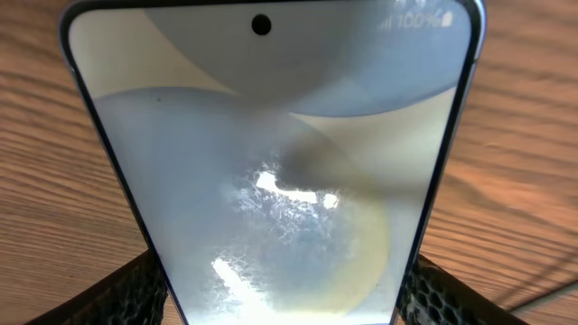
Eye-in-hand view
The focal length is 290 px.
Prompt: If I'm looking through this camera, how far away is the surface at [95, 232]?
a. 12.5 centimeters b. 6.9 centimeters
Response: a

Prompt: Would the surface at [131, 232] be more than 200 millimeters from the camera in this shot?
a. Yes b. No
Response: b

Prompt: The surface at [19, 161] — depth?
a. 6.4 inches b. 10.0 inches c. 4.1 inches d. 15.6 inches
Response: c

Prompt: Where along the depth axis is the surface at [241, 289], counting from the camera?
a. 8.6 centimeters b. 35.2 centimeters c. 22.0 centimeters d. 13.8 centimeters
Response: a

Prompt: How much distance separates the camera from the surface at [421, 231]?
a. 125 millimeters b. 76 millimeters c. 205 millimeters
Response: b

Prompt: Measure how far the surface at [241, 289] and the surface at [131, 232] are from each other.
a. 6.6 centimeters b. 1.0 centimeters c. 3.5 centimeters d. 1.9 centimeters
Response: a

